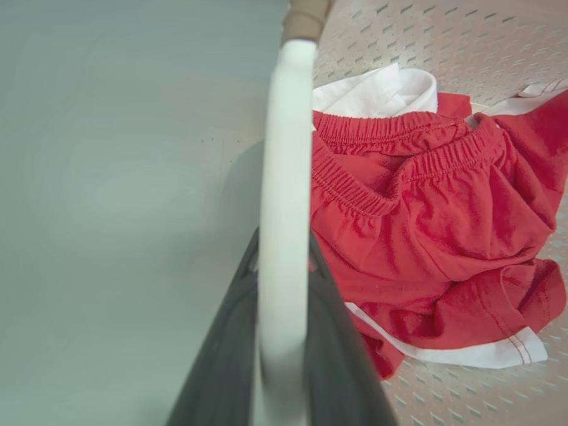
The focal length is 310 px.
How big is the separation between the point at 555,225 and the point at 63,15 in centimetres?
35.5

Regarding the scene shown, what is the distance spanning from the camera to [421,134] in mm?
186

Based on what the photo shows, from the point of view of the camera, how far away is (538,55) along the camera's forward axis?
0.592 ft

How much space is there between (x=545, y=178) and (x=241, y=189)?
0.232 m

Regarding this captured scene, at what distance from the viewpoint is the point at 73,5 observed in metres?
0.200

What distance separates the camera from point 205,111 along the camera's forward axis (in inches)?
8.78

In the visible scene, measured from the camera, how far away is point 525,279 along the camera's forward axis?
0.668 feet

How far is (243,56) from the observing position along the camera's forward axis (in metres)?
0.227

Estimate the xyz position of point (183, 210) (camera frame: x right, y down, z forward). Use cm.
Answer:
(-7.3, -0.2, 21.9)

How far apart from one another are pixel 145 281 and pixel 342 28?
19.9 centimetres

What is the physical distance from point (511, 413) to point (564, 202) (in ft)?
0.600

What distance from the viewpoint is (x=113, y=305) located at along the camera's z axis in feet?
0.679

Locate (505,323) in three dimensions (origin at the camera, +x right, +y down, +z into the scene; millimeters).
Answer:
(155, 77, 206)

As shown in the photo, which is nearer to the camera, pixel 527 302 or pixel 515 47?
pixel 515 47

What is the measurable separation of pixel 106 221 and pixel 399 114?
21.0 centimetres

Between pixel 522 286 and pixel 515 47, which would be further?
pixel 522 286

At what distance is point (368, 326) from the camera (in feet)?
0.654

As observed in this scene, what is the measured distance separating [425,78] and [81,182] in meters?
0.238

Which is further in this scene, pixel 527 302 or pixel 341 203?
pixel 527 302

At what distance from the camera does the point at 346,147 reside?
0.194m

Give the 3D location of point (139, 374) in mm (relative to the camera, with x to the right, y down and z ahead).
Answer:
(-105, 118, 211)
